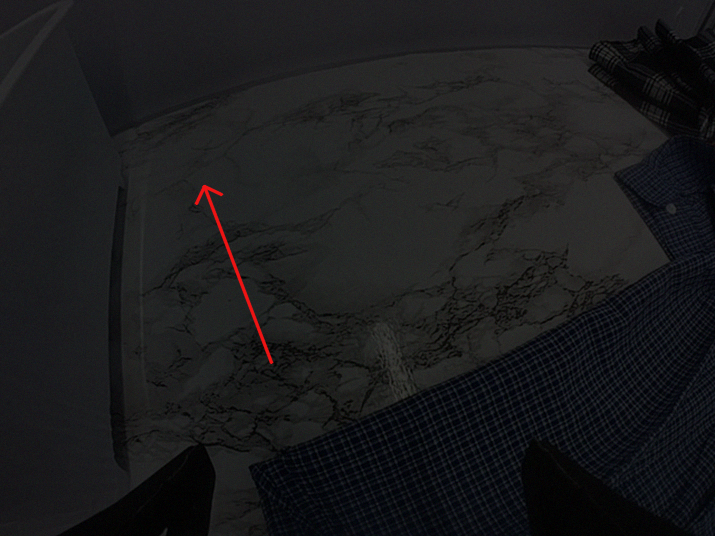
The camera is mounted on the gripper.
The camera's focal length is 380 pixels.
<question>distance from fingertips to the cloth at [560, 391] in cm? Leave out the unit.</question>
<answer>15.0</answer>
